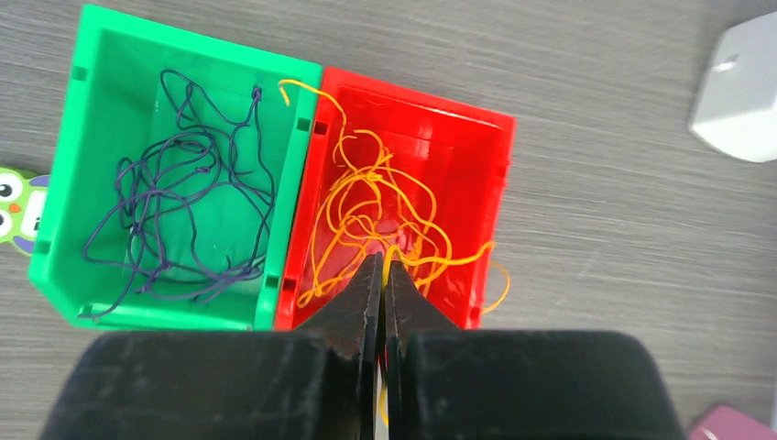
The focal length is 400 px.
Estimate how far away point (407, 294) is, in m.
0.103
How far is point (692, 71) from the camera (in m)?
0.362
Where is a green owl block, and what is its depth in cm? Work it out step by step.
Position in the image: (23, 190)
Edge pixels: (12, 244), (25, 173)
Size in the image = sqrt((25 - 12)**2 + (244 - 173)**2) = 72 px
Physical size ~ 4.5 cm
Depth = focal length * physical size / size in the image = 400 * 4.5 / 72 = 25.0 cm
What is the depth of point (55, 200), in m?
0.196
